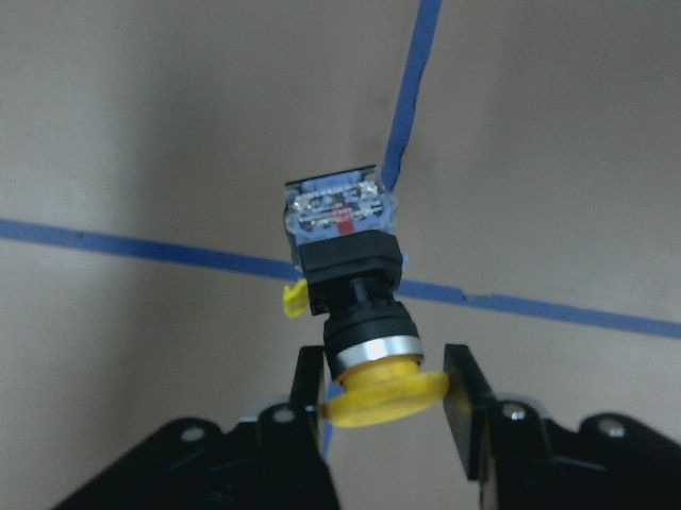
Report the depth value at the point at (17, 122).

22.1 centimeters from the camera.

Estimate depth: the button near (343, 240).

That's 15.5 centimeters.

Give me the range from the camera to the point at (502, 49).

It's roughly 22.9 centimeters from the lens.

